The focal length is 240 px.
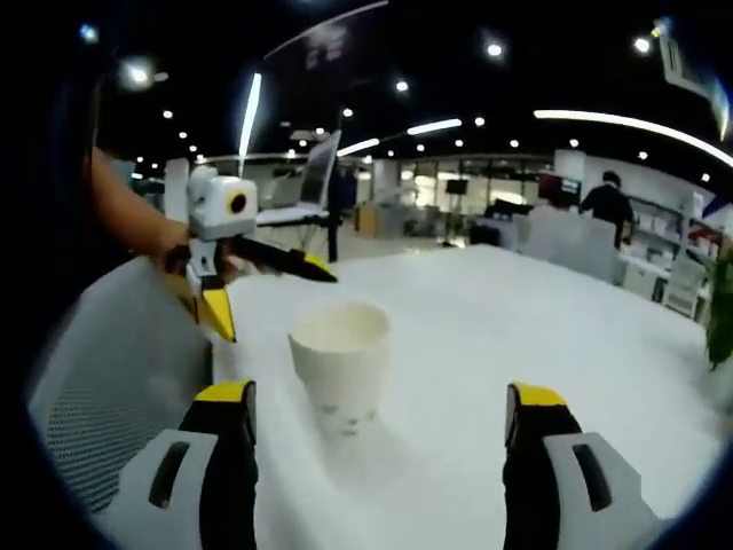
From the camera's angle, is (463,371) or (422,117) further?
(422,117)

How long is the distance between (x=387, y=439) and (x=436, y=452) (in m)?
0.05

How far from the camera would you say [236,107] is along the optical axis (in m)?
2.97

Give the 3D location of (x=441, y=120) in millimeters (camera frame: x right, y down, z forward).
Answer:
(1185, -2973, 3783)

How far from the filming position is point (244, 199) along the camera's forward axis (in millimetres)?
223

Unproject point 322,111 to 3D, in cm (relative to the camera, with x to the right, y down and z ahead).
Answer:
(-106.7, -314.6, 371.3)

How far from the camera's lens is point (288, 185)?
5.51 metres

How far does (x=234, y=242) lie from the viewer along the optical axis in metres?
0.25

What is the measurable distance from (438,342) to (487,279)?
1.277 ft

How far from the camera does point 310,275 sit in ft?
0.93

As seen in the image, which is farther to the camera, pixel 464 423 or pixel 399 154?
pixel 399 154

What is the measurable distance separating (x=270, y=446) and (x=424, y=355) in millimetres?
224

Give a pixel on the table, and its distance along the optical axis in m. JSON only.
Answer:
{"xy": [550, 321], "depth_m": 0.402}

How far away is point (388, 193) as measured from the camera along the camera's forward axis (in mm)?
5280

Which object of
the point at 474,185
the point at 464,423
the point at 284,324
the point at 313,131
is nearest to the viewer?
the point at 464,423

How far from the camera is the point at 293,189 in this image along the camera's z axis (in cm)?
557.8

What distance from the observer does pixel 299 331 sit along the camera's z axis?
162mm

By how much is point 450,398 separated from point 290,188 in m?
6.28
